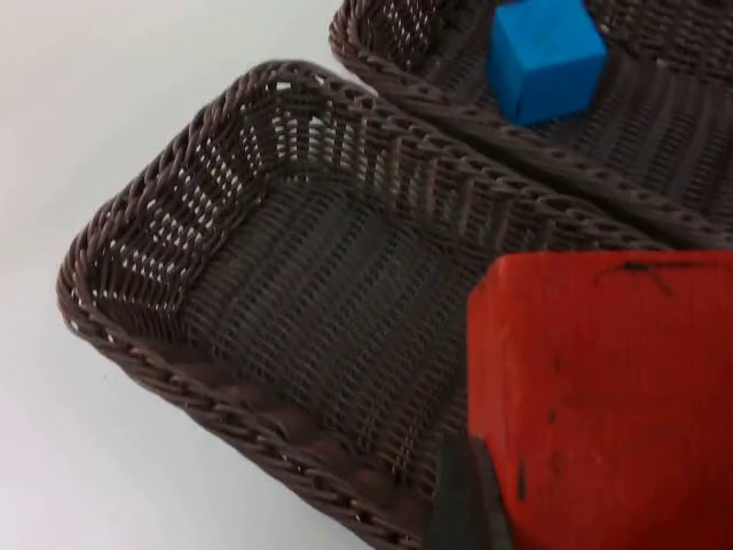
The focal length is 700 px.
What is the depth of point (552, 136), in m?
0.427
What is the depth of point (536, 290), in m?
0.094
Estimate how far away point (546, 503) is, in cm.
8.8
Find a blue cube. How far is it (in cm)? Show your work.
Pixel: (548, 48)
Endpoints: (488, 63), (604, 63)
Size in pixels = 604 - 488 = 116 px
Actual size ≈ 7.0 cm
Distance = focal length · actual size / size in pixels = 700 · 7.0 / 116 = 42.2 cm
